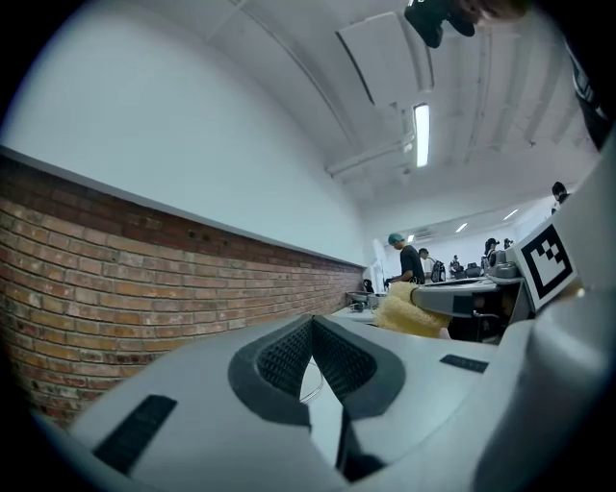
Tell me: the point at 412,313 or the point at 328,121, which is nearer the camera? Of the point at 412,313 and the point at 328,121, nearest the camera position is the point at 412,313.
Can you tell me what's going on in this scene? This is a wide, fisheye view of an indoor workspace, with a gripper's dark textured fingers in the foreground. Several people are further back near work tables, including one in a dark top and a greenish cap. A long wall runs along the left, and bright lights hang from a pale ceiling.
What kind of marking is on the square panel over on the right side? It has a black-and-white, blocky square pattern that looks like a printed visual marker.
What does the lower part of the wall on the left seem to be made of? Reddish-brown bricks
